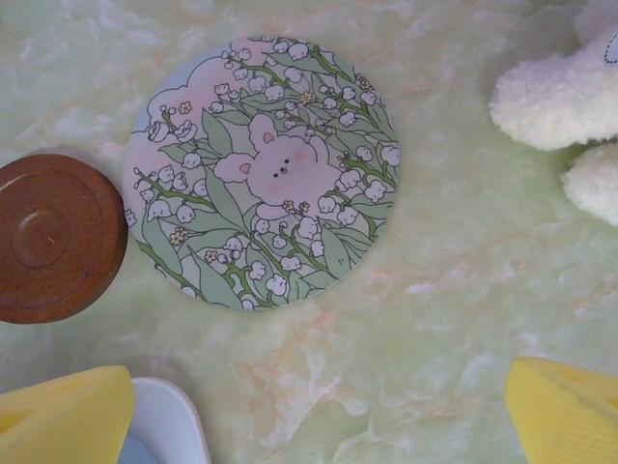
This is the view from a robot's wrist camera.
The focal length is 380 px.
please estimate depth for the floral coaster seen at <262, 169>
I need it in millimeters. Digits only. 239
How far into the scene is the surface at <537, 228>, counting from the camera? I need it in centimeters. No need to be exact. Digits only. 22
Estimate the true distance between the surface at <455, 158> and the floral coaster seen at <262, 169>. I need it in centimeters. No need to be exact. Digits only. 12
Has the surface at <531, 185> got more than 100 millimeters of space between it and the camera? Yes
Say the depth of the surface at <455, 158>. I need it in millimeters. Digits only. 233
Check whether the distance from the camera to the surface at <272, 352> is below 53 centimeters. Yes
